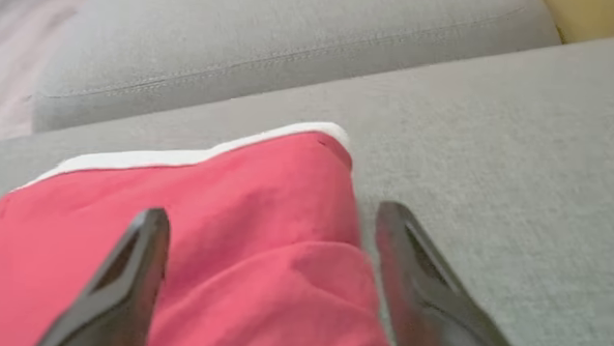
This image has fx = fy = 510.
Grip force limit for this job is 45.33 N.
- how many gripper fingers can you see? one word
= Two
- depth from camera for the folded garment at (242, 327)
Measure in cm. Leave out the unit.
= 14.6
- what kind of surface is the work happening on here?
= Grey fabric, looks like a sofa
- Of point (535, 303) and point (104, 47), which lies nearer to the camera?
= point (535, 303)
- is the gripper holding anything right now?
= It doesn't look like it's holding anything; the jaws are open over the reddish-pink cloth.
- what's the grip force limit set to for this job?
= The grip force limit is 45.33 N.
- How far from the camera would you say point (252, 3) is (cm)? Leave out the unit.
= 54.1
